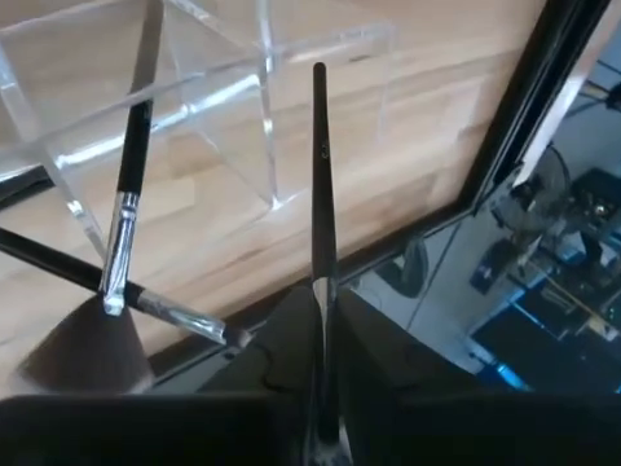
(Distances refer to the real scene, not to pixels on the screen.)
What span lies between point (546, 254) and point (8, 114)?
14.690ft

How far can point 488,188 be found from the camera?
19.56 inches

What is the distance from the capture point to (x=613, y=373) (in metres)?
3.674

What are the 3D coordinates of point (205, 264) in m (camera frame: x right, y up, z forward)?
(-0.075, -0.022, 0.295)

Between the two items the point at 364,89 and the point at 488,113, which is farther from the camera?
the point at 488,113

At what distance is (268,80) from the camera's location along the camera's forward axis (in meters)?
0.230

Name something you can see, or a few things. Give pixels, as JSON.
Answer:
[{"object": "clear cup", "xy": [197, 117]}, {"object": "brush", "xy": [321, 168]}]

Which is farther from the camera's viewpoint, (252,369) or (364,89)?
(364,89)

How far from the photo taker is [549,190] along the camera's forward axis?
99.15 inches

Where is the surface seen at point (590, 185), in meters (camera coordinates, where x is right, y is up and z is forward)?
(2.502, 0.423, 3.906)

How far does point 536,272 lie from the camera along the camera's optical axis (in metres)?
4.005

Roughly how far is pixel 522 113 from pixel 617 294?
13.434 feet

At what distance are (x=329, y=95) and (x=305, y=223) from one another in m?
0.109

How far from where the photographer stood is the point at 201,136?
8.84 inches

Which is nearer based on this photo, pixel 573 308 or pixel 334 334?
pixel 334 334

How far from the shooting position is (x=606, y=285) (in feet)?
12.327

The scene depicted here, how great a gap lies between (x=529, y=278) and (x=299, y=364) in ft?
14.610

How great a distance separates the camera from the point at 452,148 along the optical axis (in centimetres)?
41.6
